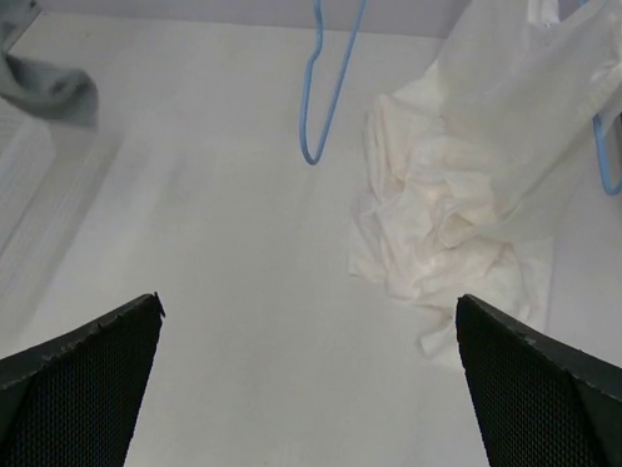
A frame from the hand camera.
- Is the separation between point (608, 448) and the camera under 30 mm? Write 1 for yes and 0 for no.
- 0
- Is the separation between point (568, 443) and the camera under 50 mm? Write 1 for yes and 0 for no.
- 0
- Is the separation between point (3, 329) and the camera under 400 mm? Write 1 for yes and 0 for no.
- 0
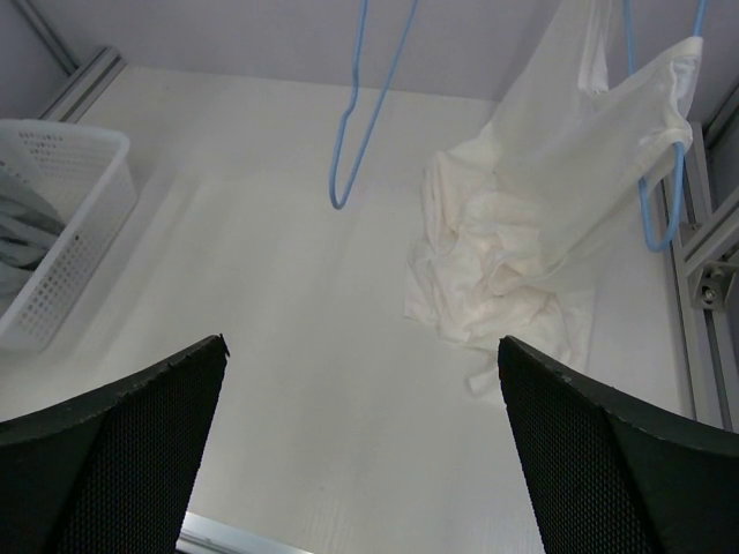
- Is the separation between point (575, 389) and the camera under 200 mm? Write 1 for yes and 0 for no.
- 1
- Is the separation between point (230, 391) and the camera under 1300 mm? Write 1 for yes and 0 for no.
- 1
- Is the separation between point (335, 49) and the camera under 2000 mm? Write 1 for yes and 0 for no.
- 1
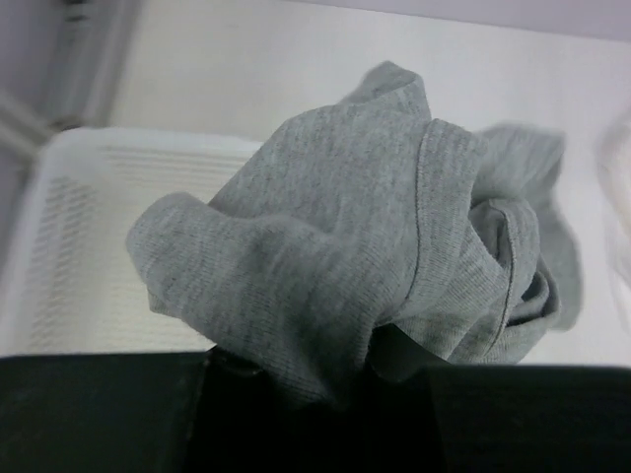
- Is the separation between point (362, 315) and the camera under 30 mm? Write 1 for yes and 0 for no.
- 0
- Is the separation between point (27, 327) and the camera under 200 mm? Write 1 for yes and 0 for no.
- 0
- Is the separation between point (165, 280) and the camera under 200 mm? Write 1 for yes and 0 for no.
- 1
